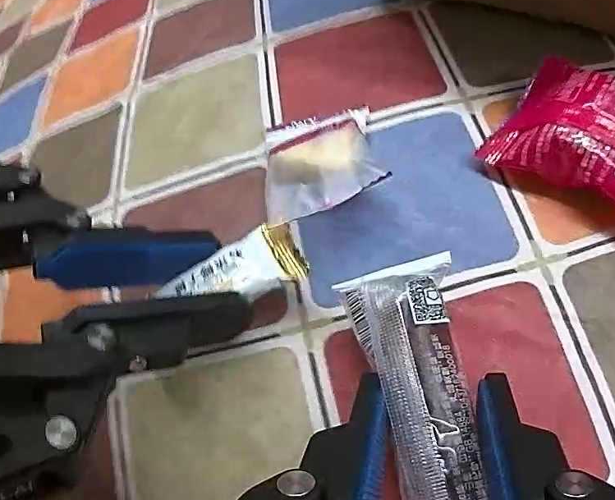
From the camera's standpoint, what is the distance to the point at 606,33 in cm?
17.2

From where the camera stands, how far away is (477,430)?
0.102 m

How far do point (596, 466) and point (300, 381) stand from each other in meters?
0.088

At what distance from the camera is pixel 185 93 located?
233mm

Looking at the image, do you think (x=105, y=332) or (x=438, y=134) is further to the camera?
(x=438, y=134)

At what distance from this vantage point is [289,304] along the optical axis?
16.1 cm

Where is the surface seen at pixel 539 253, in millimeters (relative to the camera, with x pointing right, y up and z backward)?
(71, -1, -143)

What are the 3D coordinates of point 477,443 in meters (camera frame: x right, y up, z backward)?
(0.036, -0.043, -0.101)

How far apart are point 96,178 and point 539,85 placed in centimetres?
19.5

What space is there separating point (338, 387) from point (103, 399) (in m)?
0.068

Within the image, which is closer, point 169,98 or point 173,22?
point 169,98

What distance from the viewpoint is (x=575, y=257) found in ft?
0.455

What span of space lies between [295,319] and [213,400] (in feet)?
0.120

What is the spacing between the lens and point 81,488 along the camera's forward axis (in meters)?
0.154

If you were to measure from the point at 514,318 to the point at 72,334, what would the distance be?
0.119m

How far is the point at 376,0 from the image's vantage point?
0.755 feet

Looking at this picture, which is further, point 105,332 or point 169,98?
point 169,98

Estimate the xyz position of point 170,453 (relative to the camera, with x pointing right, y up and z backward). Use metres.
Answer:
(-0.047, -0.063, -0.150)

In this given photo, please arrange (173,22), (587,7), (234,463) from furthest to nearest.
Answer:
(173,22), (587,7), (234,463)

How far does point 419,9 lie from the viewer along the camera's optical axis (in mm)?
217

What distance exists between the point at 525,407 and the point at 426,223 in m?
0.066

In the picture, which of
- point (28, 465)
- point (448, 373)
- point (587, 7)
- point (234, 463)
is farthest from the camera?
point (587, 7)

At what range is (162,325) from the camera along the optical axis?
12.4 cm
